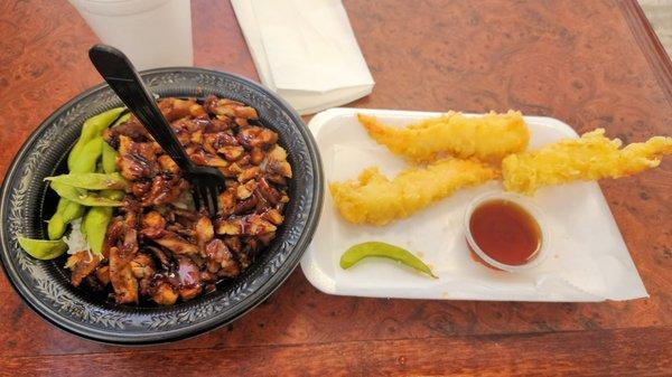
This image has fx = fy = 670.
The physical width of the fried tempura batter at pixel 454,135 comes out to 34 millimetres.
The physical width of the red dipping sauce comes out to 59 millimetres.
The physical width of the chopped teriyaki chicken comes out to 149 millimetres.
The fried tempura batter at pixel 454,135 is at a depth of 525 millimetres.
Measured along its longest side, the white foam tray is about 240 millimetres.
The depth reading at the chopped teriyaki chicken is 442 millimetres.
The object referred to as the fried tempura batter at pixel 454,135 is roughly 124 millimetres long.
